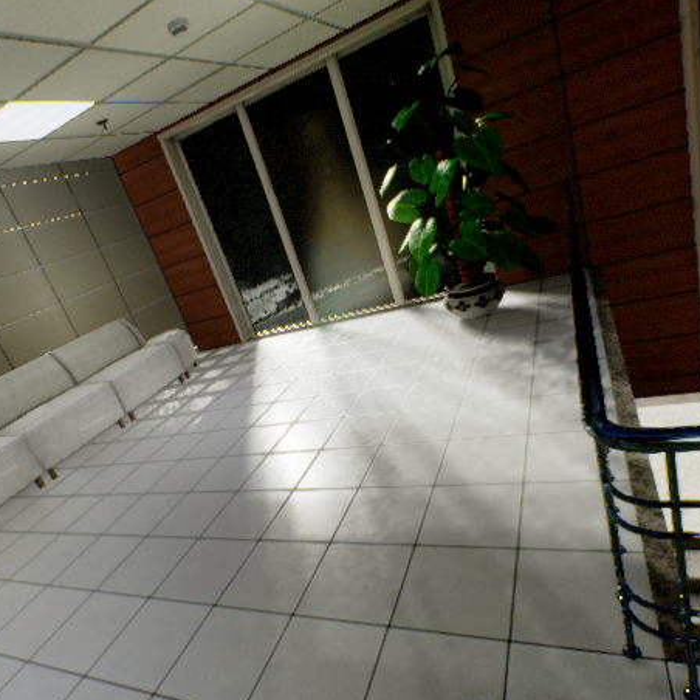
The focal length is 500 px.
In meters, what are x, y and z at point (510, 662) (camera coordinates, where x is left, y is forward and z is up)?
(-0.59, 1.82, -1.17)

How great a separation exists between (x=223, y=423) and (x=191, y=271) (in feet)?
12.3

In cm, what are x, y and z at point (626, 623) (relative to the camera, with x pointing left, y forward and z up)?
(-93, 170, -93)

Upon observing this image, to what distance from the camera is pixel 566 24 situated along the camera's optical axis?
522cm

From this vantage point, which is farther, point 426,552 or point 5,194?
point 5,194

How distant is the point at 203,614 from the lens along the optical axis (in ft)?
8.16

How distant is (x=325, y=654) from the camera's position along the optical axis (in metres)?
2.06

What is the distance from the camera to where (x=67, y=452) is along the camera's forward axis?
16.7 ft

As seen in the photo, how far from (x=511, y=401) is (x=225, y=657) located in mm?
2495

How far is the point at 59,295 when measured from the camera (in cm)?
629

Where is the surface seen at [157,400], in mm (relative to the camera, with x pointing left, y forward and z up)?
(2639, 6518, -700)

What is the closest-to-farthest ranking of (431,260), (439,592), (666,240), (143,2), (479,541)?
(439,592), (479,541), (143,2), (431,260), (666,240)

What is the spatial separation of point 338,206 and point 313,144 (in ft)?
2.73

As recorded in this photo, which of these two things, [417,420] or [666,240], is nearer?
[417,420]

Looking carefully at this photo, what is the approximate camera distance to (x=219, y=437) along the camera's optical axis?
15.3 feet

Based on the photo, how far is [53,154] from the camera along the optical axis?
6.11 m

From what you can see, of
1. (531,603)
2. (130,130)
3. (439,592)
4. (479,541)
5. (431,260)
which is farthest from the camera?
(130,130)

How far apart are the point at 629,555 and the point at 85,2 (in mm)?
4237

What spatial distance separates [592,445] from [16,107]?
17.1 feet

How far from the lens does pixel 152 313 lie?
769 cm

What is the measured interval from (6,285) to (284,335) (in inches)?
145

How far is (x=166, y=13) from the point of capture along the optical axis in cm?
368

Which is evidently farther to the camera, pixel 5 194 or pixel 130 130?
pixel 130 130
